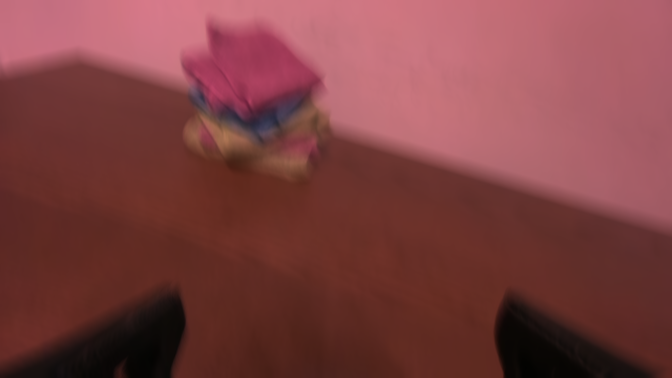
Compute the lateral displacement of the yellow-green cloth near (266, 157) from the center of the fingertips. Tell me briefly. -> 9.5 centimeters left.
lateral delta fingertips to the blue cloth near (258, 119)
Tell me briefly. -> Something like 10.0 centimeters left.
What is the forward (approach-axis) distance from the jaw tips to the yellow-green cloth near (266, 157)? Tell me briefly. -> 35.1 centimeters ahead.
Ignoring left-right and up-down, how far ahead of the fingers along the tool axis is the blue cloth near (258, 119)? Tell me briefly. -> About 34.3 centimeters along the axis.
